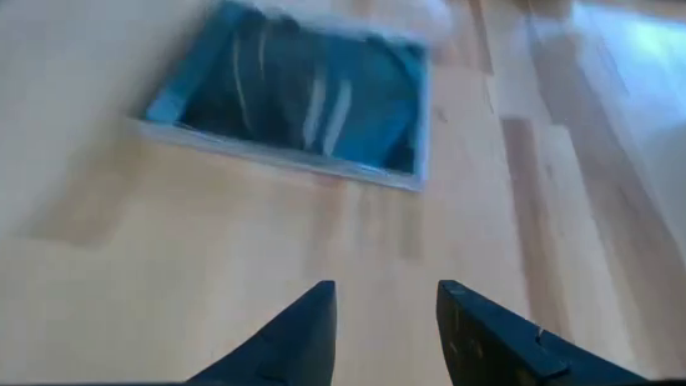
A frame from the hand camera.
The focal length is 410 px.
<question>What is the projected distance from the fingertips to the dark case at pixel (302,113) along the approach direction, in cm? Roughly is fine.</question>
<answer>About 13 centimetres.</answer>
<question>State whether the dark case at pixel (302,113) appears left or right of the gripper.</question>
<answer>Left.</answer>
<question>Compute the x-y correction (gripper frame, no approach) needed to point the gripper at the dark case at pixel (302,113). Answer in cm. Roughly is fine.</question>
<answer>Left: 4 centimetres, up: 4 centimetres.</answer>
